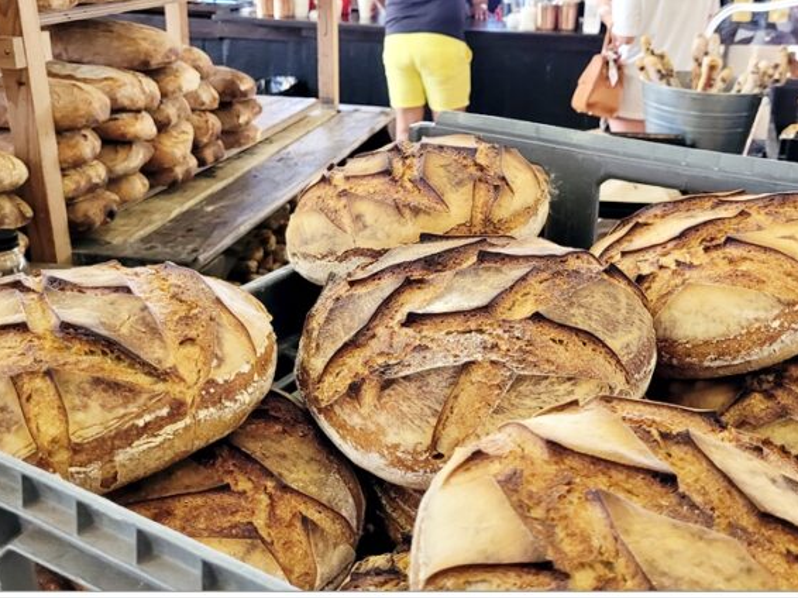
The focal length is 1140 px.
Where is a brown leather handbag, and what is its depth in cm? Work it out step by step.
Location: (599, 85)
Edges: (592, 114), (608, 33)
Span in the image = sqrt((608 - 592)**2 + (114 - 33)**2) = 83 px
Physical span ~ 27.8 cm
Depth = focal length * physical span / span in the image = 1140 * 27.8 / 83 = 381.8 cm
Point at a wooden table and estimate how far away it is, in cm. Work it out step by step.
Location: (237, 188)
Edges: (76, 261), (387, 109)
Span in the image = sqrt((387 - 76)**2 + (261 - 109)**2) = 346 px
Physical span ~ 91.4 cm
Depth = focal length * physical span / span in the image = 1140 * 91.4 / 346 = 301.1 cm
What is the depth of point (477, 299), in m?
1.42
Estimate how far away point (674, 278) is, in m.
1.53
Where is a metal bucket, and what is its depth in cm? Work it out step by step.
Location: (700, 116)
Edges: (643, 106), (750, 126)
Span in the image = sqrt((750 - 643)**2 + (126 - 106)**2) = 109 px
Physical span ~ 24.9 cm
Depth = focal length * physical span / span in the image = 1140 * 24.9 / 109 = 260.4 cm
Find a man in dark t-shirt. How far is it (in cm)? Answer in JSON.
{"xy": [426, 9], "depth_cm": 436.7}
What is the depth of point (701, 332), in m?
1.49
